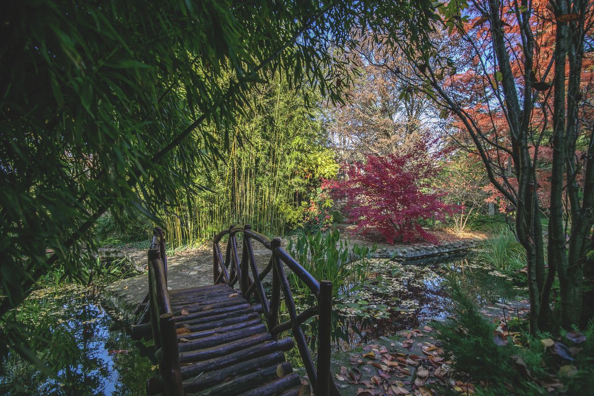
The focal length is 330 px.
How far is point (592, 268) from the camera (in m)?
2.967
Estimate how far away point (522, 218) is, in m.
2.812
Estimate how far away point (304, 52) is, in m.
2.821
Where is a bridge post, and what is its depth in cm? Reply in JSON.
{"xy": [274, 286], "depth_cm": 320.7}
